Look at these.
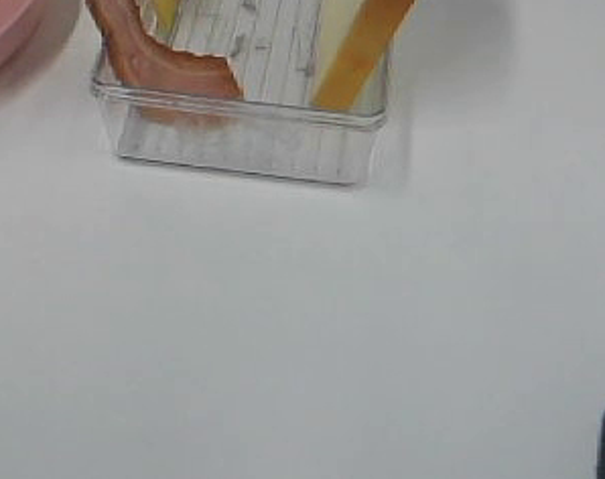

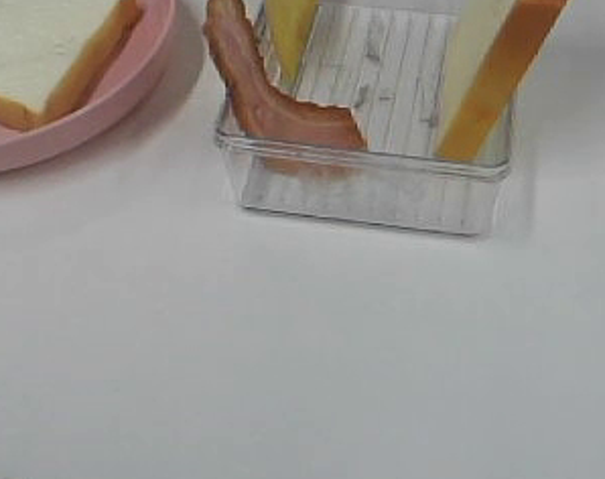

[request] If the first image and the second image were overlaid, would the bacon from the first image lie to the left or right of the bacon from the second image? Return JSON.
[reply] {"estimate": "left"}
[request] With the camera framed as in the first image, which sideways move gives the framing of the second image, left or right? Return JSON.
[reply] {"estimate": "left"}
